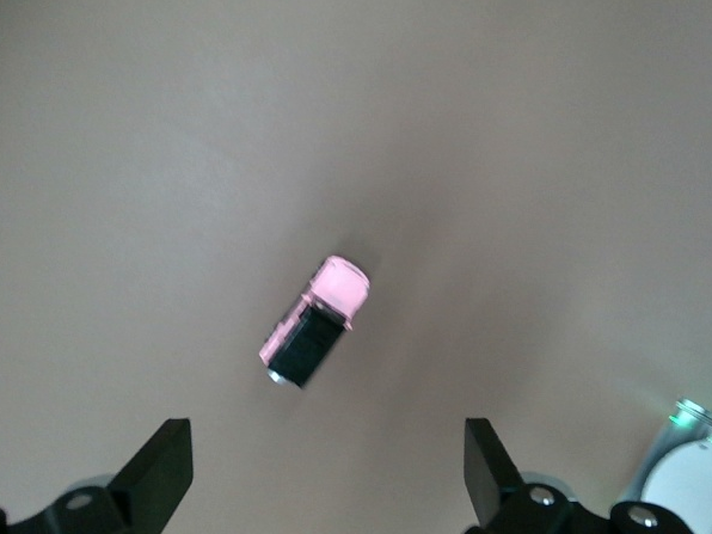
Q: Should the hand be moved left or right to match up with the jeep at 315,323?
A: Left.
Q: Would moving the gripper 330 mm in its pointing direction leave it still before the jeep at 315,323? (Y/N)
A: N.
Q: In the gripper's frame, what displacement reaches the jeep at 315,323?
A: 29 mm to the left, 26 mm down, 261 mm forward.
